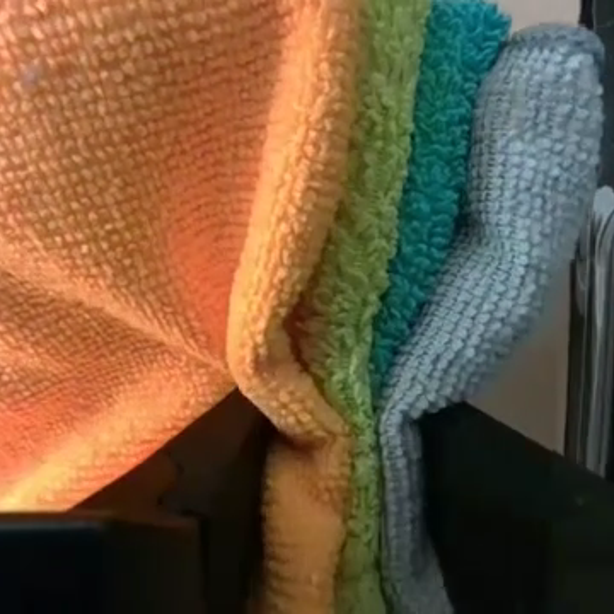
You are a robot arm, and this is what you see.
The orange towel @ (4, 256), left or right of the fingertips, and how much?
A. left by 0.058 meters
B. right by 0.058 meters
A
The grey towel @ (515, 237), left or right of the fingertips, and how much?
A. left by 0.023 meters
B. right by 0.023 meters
B
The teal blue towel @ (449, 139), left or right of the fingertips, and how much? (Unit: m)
Right by 0.013 meters
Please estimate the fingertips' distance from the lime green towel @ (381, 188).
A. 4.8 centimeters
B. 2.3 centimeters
A
